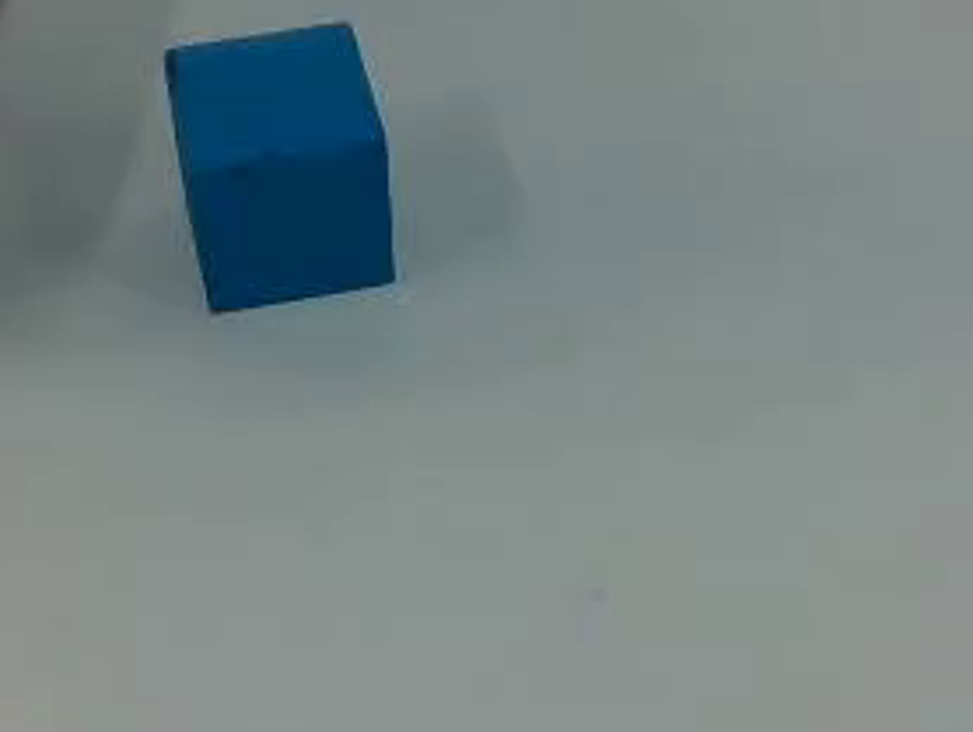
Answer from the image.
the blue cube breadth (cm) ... 4.9
